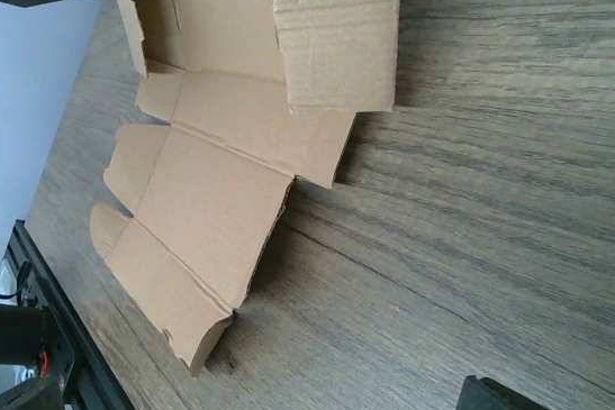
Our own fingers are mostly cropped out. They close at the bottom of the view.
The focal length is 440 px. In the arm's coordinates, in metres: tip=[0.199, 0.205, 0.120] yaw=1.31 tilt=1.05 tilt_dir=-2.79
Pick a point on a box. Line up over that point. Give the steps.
Box: pixel (259, 65)
Going straight down, the gripper lands at: (464, 405)
Error right in the picture ≈ -0.100 m
Error up in the picture ≈ 0.222 m
Picture right, in the arm's axes = (cos(yaw), sin(yaw)) = (cos(1.31), sin(1.31)) = (0.258, 0.966)
Picture up, in the arm's axes = (-sin(yaw), cos(yaw)) = (-0.966, 0.258)
Move = error right * picture right + error up * picture up = -0.100 * (0.258, 0.966) + 0.222 * (-0.966, 0.258) = (-0.240, -0.039) m
Goal = tip + move = (0.199, 0.205) + (-0.240, -0.039) = (-0.041, 0.166) m
Length of the move = sqrt((-0.240)^2 + (-0.039)^2) = 0.243 m
Lined up before moving (within 0.02 m)? 0.243 >= 0.02, so no
